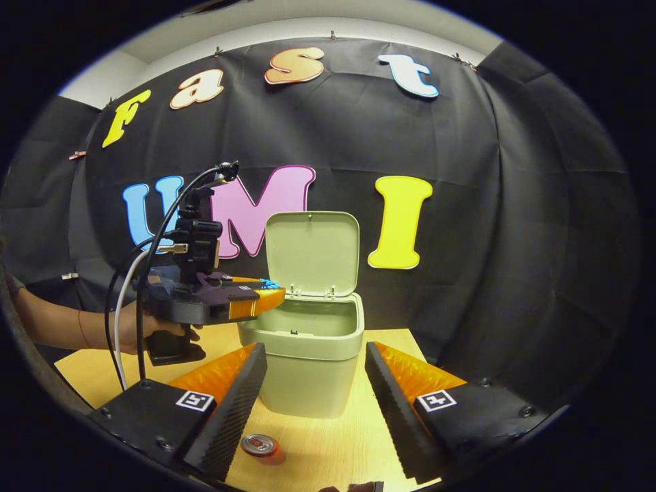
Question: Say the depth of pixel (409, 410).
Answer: ~6.2cm.

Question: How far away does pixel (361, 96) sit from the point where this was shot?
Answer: ~49.5cm.

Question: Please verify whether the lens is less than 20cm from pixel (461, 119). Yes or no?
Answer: No.

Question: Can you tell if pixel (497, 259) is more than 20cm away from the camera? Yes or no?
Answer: Yes.

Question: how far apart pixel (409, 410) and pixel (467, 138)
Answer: ~75.5cm.

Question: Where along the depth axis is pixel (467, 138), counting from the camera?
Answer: ~50.1cm.

